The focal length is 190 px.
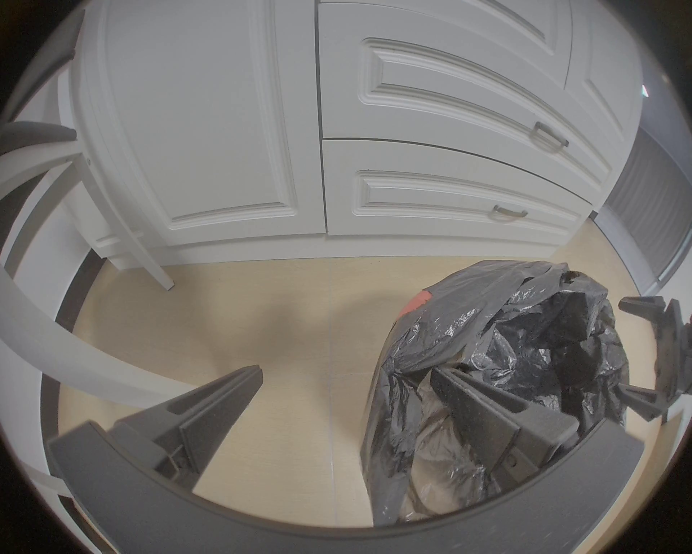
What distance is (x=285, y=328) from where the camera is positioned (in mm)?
338

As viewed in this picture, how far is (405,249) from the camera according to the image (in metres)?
0.42

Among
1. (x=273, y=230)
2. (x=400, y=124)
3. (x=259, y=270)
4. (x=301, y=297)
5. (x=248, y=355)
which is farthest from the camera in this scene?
(x=259, y=270)

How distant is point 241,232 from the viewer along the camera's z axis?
0.34m

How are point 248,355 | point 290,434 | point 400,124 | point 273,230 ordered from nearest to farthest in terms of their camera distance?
point 400,124
point 290,434
point 248,355
point 273,230

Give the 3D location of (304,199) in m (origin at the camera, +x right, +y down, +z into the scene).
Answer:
(-0.071, -0.133, 0.300)

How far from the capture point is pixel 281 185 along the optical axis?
0.28 metres

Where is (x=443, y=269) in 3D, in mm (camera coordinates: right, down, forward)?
(238, -21, 426)

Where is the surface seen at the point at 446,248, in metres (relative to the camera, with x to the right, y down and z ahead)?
(0.245, -0.072, 0.420)

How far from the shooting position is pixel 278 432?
231 mm

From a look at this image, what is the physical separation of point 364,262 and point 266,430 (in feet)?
1.26

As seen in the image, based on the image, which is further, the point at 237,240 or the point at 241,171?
the point at 237,240

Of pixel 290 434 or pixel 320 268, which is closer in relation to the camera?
pixel 290 434

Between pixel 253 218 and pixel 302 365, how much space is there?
28.2cm

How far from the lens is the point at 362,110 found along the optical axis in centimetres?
19.2

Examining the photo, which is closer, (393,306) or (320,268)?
(393,306)

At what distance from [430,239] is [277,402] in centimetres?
44.1

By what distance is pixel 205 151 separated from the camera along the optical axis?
0.681ft

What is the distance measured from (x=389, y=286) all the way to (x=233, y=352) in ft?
1.12

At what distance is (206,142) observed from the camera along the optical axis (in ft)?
0.65

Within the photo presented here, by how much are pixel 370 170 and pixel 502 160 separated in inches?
9.49

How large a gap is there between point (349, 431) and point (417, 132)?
1.494ft

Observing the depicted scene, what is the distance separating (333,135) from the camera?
218 mm
